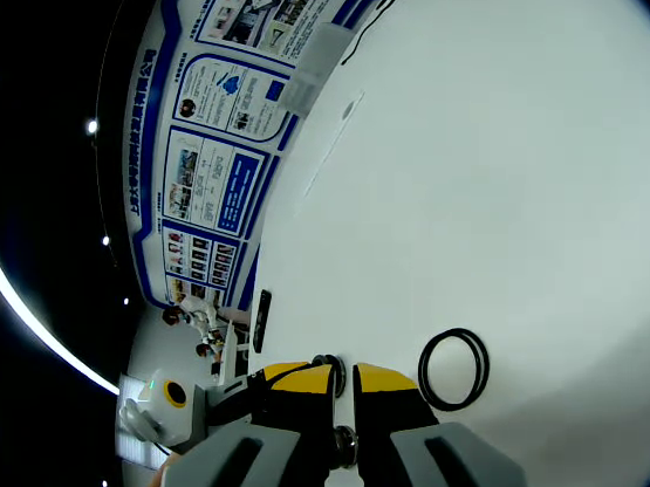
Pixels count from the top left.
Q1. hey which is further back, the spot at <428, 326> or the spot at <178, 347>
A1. The spot at <178, 347>.

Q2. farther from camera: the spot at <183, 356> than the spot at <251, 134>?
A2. Yes.

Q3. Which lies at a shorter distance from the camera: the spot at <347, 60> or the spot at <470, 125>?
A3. The spot at <470, 125>.

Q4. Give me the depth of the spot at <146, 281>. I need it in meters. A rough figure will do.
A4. 3.3 m.

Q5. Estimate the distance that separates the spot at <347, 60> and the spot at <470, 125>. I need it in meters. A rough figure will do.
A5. 0.7 m.

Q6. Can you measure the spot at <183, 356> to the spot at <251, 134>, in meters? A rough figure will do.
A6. 3.6 m.

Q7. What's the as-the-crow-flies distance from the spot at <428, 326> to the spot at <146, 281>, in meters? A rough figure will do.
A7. 4.4 m.

